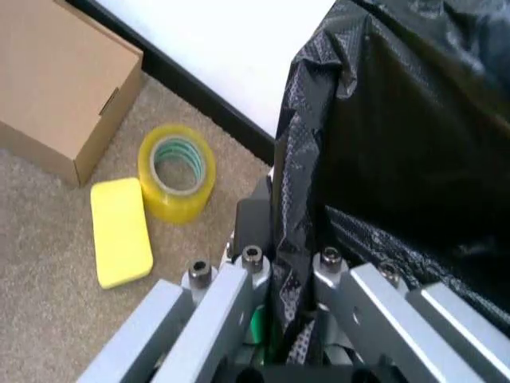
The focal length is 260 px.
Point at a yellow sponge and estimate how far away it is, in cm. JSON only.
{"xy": [121, 235], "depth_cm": 35.3}
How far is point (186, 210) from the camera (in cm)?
40.0
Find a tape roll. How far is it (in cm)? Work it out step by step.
Location: (169, 141)
Opposite edges: (139, 173), (215, 173)
Size in pixels = 215 − 139 = 76 px
True size ≈ 11.7 cm
Distance from the camera = focal length × true size ÷ size in pixels = 260 × 11.7 ÷ 76 = 40.0 cm
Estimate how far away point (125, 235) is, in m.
0.35
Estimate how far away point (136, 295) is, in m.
0.36
